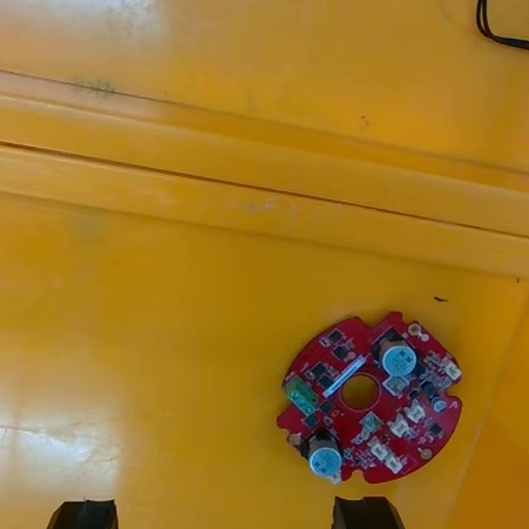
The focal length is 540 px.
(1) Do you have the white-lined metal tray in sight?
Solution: no
